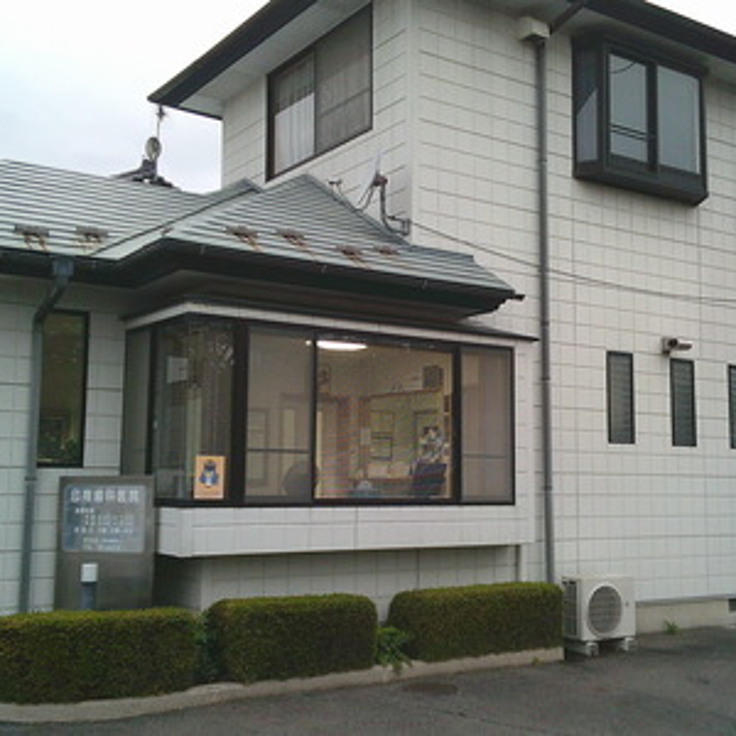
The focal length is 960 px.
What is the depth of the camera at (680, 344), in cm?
976.2
